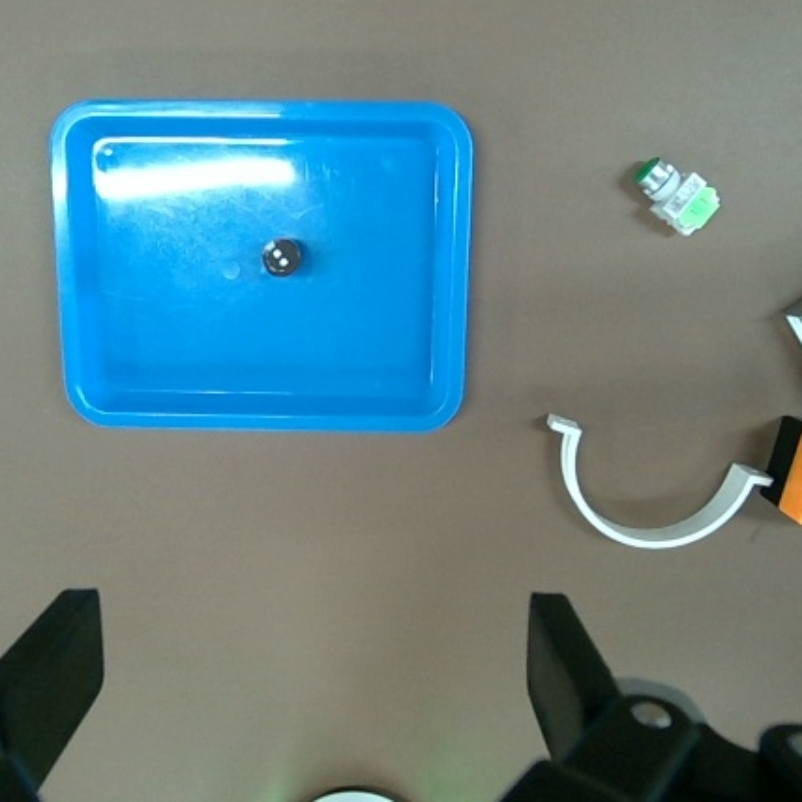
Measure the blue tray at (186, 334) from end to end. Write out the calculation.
Real size ≈ 33.1 cm
Edges: (57, 263), (467, 267)
Size in the image = √((467 - 57)² + (267 - 263)²) = 410 px
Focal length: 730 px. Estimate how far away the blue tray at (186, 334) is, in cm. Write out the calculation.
Distance from the camera = focal length × real size / size in the image = 730 × 33.1 / 410 = 58.9 cm
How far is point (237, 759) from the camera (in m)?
0.703
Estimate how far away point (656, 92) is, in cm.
58.1
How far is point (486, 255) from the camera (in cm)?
60.8
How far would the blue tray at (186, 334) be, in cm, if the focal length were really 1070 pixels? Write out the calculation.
Distance from the camera = focal length × real size / size in the image = 1070 × 33.1 / 410 = 86.4 cm
